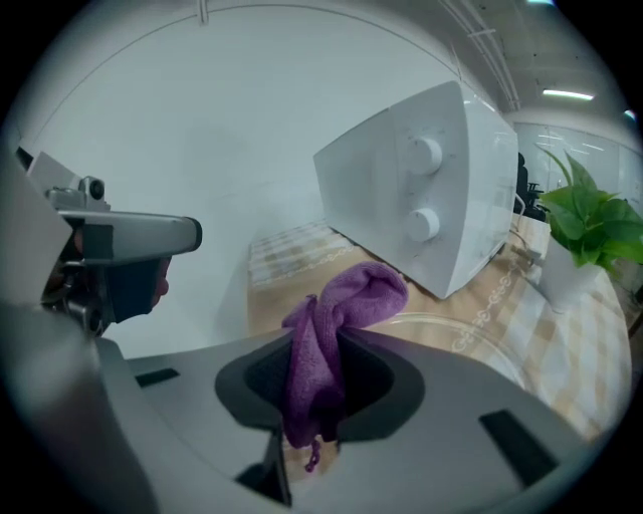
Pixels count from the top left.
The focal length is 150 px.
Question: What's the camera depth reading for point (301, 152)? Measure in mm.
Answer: 658 mm

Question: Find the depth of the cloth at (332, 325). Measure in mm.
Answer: 91 mm

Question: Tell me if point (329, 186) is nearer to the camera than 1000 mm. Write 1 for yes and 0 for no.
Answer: 1

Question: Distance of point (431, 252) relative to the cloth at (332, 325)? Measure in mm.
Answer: 162 mm

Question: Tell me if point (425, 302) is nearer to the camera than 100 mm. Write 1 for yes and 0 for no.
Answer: 0

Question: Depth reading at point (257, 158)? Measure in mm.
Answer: 599 mm

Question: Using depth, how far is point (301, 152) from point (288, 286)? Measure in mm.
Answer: 671 mm

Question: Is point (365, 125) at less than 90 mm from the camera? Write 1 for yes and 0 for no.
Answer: 0

